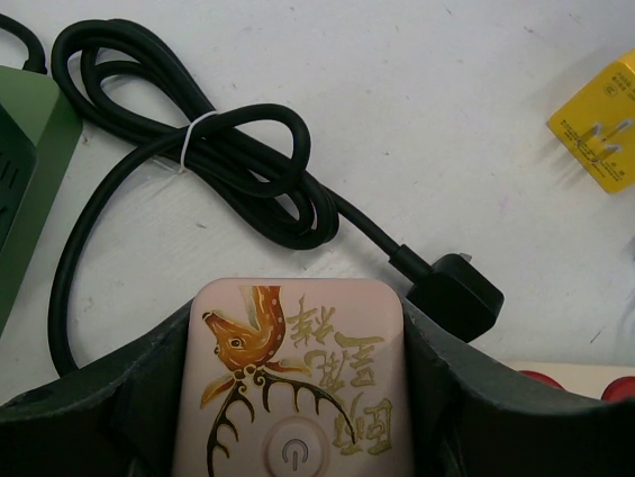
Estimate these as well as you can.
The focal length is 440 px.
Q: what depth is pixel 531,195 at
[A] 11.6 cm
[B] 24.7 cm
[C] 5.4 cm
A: B
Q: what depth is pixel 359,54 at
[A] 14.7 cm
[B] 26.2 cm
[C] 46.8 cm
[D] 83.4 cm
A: B
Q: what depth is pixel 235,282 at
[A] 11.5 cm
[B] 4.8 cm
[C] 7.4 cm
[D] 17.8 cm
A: A
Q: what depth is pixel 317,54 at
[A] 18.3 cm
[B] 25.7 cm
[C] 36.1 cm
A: B
